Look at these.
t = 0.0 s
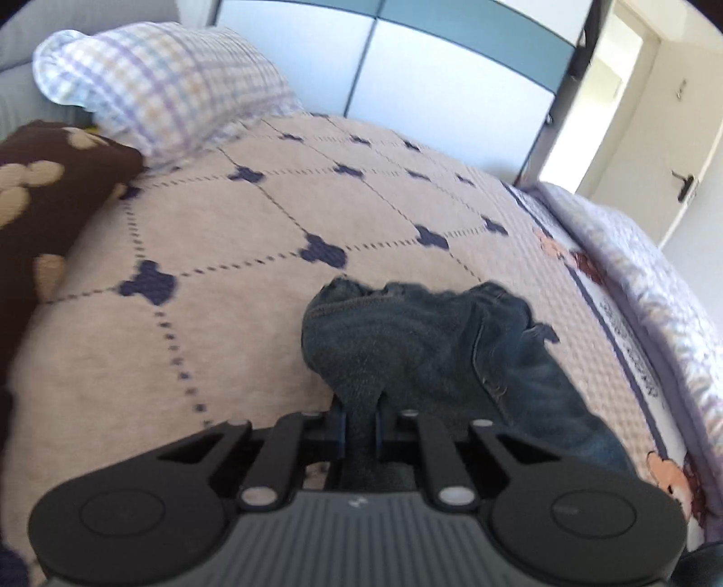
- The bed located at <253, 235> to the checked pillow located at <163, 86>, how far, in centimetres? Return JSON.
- {"estimate_cm": 33.3}
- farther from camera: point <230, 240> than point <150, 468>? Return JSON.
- {"estimate": true}
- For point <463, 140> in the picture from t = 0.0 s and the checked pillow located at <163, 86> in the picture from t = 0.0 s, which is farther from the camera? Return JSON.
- {"estimate": "point <463, 140> in the picture from t = 0.0 s"}
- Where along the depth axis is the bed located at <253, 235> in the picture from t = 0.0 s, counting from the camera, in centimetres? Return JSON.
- {"estimate_cm": 37.7}
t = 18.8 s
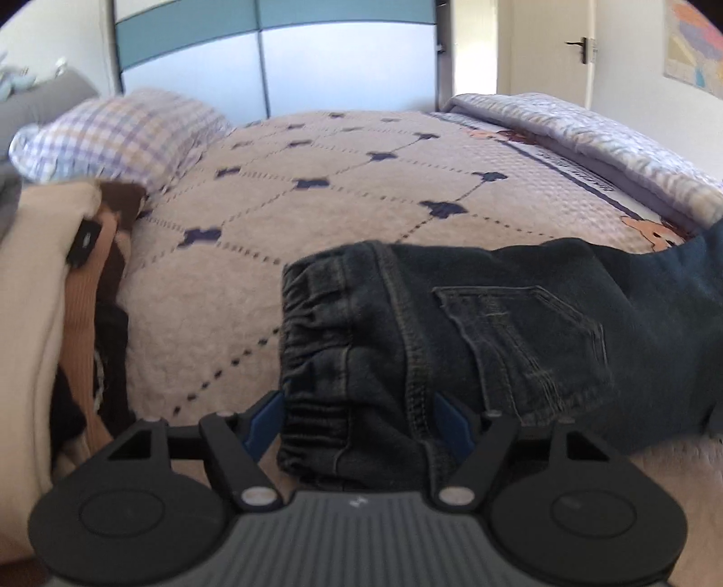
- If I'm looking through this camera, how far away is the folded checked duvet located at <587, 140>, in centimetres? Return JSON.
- {"estimate_cm": 54.1}
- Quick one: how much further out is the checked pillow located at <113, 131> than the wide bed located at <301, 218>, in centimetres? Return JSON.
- {"estimate_cm": 6.1}
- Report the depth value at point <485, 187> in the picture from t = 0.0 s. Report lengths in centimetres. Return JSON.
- {"estimate_cm": 85.6}
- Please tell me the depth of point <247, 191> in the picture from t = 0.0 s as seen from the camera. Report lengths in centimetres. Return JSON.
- {"estimate_cm": 45.3}
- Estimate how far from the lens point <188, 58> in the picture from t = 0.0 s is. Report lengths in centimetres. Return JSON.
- {"estimate_cm": 40.3}
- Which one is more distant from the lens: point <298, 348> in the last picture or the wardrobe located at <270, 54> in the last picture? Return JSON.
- {"estimate": "wardrobe located at <270, 54> in the last picture"}
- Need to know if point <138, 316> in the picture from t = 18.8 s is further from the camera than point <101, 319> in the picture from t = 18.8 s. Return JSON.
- {"estimate": true}
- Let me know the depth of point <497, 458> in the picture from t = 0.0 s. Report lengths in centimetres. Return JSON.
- {"estimate_cm": 7.2}
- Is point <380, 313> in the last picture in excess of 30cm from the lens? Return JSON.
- {"estimate": false}
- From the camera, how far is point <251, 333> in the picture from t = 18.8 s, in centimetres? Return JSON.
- {"estimate_cm": 24.7}
